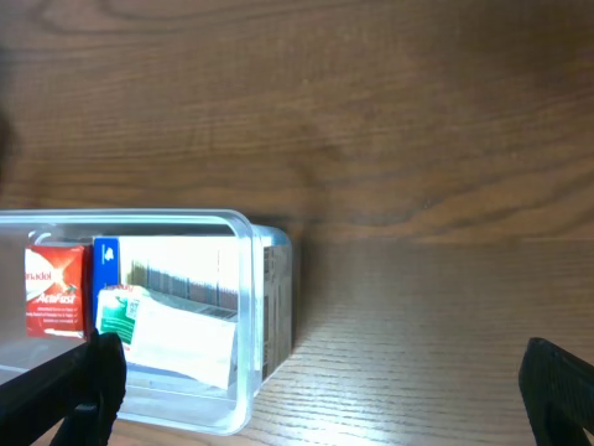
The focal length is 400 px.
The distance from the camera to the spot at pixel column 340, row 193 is 32 centimetres.
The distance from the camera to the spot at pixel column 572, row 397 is 7 centimetres.
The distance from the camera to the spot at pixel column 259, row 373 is 25 centimetres.
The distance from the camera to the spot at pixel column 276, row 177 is 34 centimetres.
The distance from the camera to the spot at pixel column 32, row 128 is 44 centimetres.
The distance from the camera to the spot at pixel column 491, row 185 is 28 centimetres.
